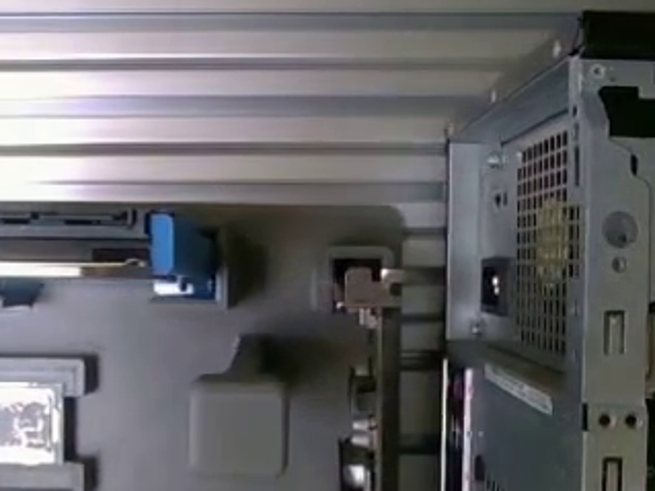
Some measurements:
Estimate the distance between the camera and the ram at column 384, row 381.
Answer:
around 299 millimeters
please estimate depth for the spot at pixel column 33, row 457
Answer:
around 350 millimeters
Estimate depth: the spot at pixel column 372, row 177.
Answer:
around 381 millimeters
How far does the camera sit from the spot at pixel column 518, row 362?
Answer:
around 289 millimeters
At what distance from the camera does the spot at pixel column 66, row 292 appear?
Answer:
around 363 millimeters
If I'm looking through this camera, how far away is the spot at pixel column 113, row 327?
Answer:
around 364 millimeters
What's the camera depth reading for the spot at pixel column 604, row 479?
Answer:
around 211 millimeters
